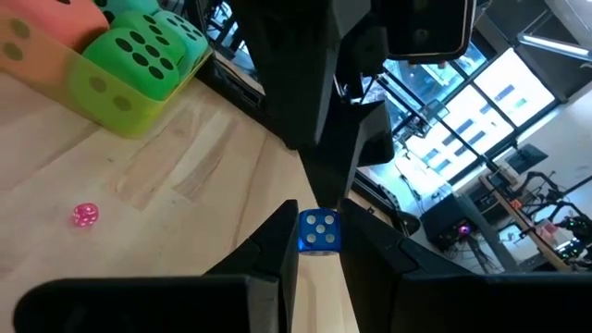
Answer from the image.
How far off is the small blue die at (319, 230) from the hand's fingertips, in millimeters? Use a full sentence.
The Euclidean distance from the gripper fingertips to the small blue die at (319, 230) is 14 mm.
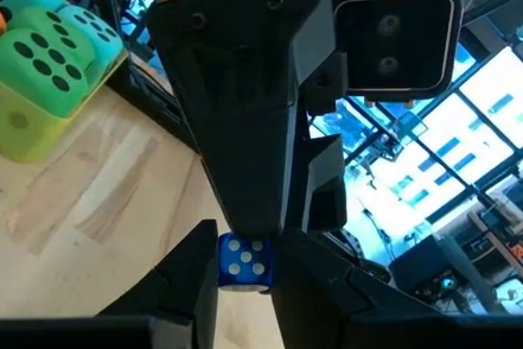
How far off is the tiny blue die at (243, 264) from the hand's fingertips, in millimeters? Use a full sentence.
The Euclidean distance from the gripper fingertips to the tiny blue die at (243, 264) is 13 mm.
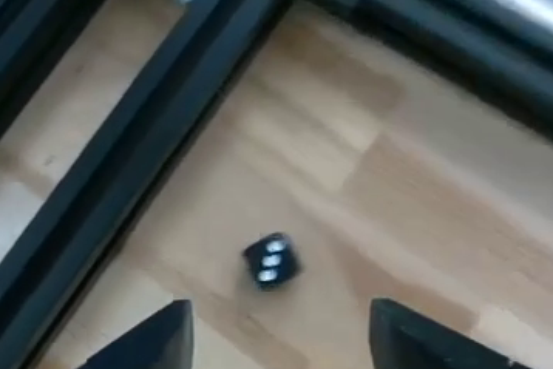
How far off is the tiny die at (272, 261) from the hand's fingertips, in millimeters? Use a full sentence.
The Euclidean distance from the gripper fingertips to the tiny die at (272, 261) is 32 mm.
